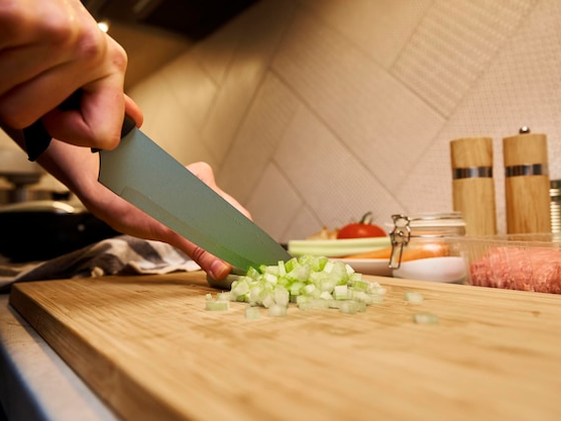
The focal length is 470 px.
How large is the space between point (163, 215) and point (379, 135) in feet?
3.01

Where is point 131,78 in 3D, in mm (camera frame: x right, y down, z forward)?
(-891, -792, 2821)

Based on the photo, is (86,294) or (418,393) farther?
(86,294)

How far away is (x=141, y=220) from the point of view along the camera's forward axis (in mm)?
854

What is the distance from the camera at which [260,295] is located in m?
0.58

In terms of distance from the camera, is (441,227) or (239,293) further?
(441,227)

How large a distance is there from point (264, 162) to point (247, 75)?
401mm

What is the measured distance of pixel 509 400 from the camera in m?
0.28

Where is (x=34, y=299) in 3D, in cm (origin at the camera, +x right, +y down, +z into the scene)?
(-34, 12, 65)

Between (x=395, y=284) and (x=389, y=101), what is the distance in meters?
0.76

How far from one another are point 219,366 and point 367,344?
0.41ft

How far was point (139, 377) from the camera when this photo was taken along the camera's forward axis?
323 millimetres

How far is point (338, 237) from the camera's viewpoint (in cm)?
124

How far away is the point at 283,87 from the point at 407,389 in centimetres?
163

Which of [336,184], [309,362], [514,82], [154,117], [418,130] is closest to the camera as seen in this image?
[309,362]

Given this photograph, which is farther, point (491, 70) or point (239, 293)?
point (491, 70)

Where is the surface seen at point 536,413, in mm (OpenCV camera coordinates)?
(137, 109, 256)

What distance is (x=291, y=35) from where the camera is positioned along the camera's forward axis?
1.77 metres

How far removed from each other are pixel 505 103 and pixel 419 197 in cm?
32

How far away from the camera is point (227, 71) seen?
2155 mm

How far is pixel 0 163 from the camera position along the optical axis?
2608 mm

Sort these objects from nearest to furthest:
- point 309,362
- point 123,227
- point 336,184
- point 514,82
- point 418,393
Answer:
point 418,393 < point 309,362 < point 123,227 < point 514,82 < point 336,184

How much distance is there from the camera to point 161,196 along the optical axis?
0.64 metres
